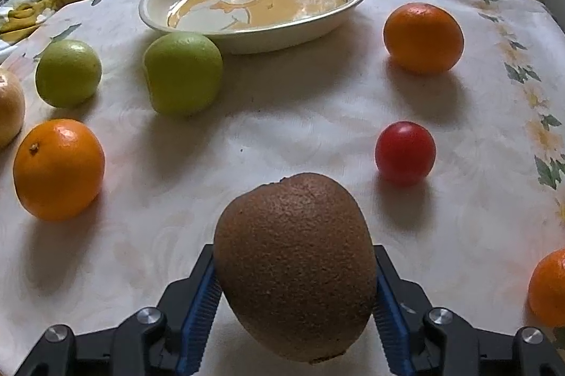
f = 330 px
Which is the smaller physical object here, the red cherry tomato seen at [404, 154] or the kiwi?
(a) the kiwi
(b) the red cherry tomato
b
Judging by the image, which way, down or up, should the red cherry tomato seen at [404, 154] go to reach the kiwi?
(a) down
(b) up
a
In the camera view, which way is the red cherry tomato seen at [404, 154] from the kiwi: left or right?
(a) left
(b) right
b
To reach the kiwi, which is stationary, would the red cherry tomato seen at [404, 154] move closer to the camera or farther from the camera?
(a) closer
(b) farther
a
